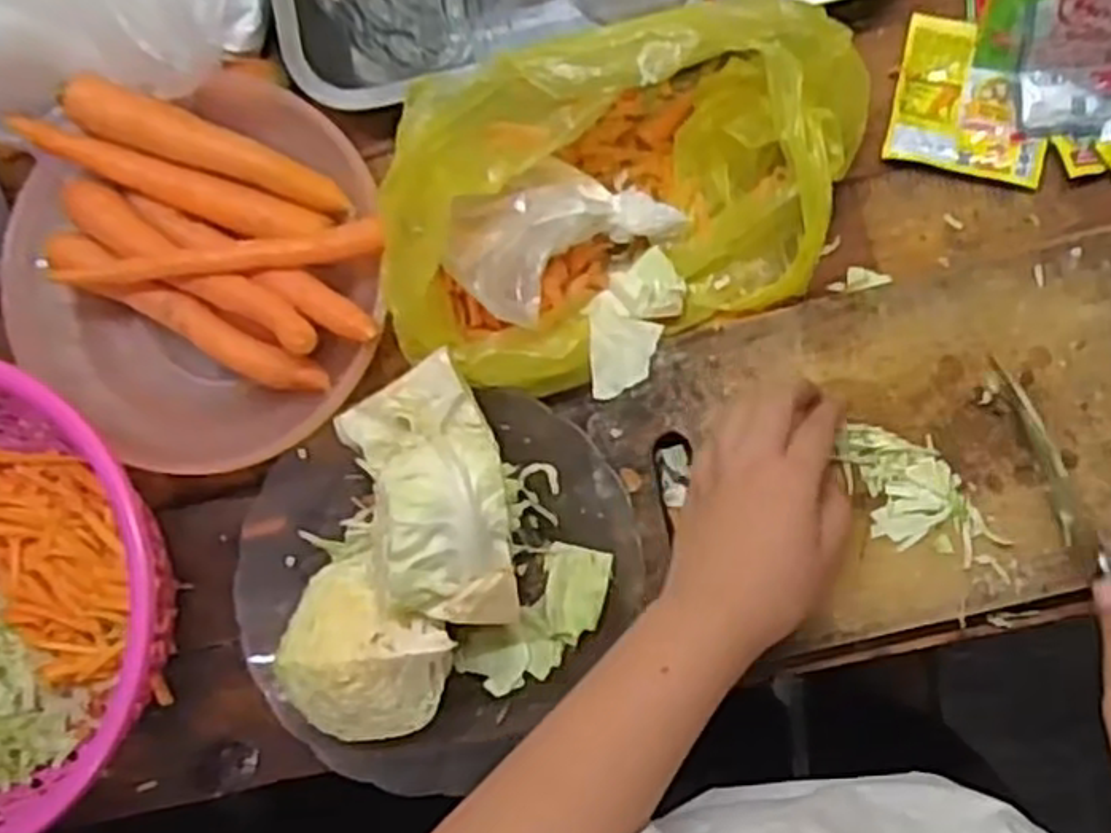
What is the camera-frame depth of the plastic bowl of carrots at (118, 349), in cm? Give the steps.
Edge pixels: (222, 66), (220, 477)
True size across the line of sight ≈ 22.8 cm
Size in the image = √((222 − 220)² + (477 − 66)²) = 411 px
Focal length ≈ 1020 px
Depth = focal length × true size / size in the image = 1020 × 22.8 / 411 = 56.6 cm
